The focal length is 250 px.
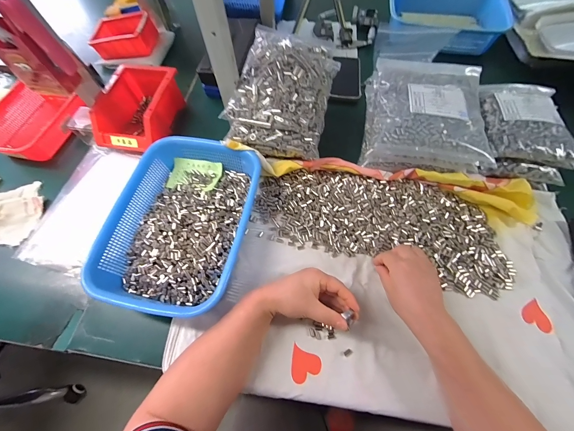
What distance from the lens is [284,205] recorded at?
46.4 cm

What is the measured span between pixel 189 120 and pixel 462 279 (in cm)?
62.7

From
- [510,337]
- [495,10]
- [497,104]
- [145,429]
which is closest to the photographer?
[145,429]

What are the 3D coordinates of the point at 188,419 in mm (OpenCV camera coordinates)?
(-110, 229, 284)

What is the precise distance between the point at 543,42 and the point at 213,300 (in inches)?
36.61

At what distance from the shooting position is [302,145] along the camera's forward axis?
0.425 metres

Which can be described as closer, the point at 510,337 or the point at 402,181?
the point at 510,337

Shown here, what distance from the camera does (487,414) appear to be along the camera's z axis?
286mm

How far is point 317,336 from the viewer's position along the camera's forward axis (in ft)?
1.225

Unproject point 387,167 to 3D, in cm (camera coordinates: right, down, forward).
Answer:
(19.0, -9.1, 47.7)

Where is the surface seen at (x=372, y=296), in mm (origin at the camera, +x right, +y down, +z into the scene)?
(134, 127, 398)

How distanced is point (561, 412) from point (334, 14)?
96.8cm

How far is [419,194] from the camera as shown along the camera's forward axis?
45.8 centimetres

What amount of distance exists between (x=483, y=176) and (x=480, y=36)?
0.458 metres

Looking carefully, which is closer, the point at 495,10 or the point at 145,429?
the point at 145,429

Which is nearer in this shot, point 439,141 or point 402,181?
point 439,141

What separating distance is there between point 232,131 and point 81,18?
1.455m

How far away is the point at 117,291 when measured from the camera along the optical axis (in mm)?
365

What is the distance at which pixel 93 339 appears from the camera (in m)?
0.378

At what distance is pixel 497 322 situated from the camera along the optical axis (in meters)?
0.379

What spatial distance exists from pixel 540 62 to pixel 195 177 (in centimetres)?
87.2

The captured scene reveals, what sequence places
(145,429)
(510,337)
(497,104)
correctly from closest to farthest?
(145,429), (510,337), (497,104)

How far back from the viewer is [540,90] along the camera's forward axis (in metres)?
0.469
